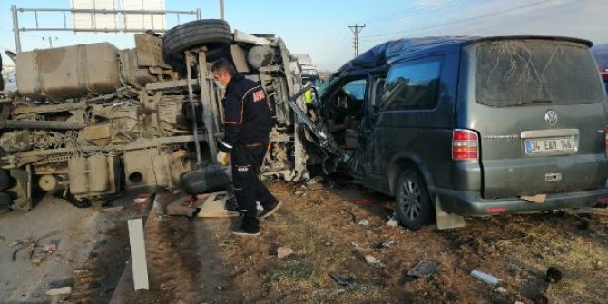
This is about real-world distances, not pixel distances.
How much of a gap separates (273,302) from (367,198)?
3.26 meters

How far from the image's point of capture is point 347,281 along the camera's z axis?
143 inches

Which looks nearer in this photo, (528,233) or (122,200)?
(528,233)

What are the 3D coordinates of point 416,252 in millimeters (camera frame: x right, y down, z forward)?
(1007, 898, 4199)

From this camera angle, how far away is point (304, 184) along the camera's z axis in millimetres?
7215

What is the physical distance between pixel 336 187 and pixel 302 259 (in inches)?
119

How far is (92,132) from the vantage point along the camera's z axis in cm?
707

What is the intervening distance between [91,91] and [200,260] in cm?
439

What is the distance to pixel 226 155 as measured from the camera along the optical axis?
5336mm

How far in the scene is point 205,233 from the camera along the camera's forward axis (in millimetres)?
5035

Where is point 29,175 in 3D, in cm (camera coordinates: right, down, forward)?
(-409, 35, 702)

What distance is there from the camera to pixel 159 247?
4.67 metres

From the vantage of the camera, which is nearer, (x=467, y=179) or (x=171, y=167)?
(x=467, y=179)

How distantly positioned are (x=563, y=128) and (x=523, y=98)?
1.50ft

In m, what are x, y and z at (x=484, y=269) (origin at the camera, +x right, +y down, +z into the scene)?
(1.43, 0.93, 3.73)

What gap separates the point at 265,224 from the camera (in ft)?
17.2

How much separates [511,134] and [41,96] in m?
6.81

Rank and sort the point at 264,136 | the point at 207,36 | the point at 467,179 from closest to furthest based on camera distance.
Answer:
1. the point at 467,179
2. the point at 264,136
3. the point at 207,36

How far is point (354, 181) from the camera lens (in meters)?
6.27

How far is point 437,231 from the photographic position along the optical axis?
15.4ft

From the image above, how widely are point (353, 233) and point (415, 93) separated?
1.55 m

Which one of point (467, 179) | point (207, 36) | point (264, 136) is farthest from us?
point (207, 36)

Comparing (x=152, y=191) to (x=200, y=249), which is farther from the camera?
(x=152, y=191)
